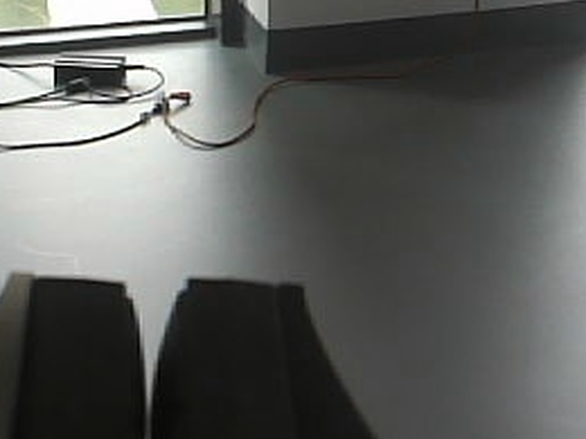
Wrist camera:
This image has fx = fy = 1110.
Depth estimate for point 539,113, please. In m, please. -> 2.46 m.
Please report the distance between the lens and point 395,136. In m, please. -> Around 2.36 m.
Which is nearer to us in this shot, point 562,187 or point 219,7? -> Should be point 562,187.
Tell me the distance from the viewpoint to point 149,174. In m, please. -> It's 2.20 m away.
